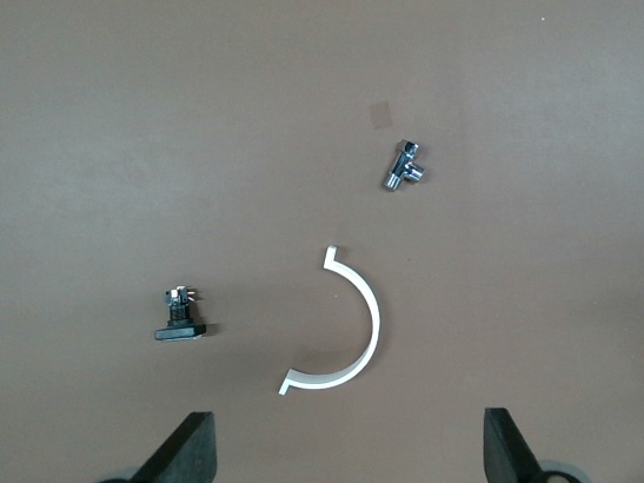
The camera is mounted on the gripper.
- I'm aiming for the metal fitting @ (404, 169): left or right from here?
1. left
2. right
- 2.
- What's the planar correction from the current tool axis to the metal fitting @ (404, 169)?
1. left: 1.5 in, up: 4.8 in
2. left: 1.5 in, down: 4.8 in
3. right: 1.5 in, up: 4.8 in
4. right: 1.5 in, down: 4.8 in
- 3.
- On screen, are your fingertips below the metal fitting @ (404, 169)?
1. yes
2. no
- 1.
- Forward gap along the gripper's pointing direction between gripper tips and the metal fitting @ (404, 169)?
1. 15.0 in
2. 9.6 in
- 1.
